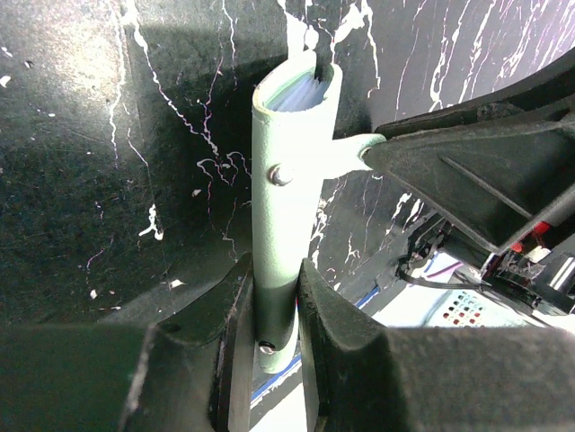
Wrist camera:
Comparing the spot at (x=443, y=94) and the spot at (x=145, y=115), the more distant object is the spot at (x=443, y=94).
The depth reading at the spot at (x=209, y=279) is 16.4 cm.
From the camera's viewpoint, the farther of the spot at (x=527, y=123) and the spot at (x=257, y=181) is the spot at (x=527, y=123).
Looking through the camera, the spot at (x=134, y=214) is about 11.8 cm away.
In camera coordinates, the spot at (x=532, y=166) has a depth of 14.9 cm.
